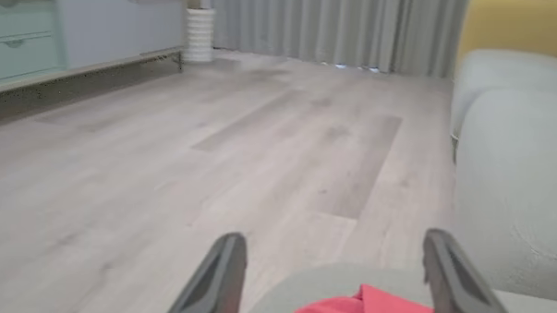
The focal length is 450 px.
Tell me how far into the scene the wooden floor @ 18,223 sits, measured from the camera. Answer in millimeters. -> 1228 mm from the camera.
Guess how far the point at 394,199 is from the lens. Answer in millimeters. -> It's roughly 1429 mm from the lens.
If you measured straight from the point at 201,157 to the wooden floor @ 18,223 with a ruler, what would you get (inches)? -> Approximately 25.3 in.
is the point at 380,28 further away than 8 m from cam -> No
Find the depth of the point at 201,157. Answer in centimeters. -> About 170.6 cm from the camera.
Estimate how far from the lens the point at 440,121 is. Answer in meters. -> About 2.357 m from the camera.
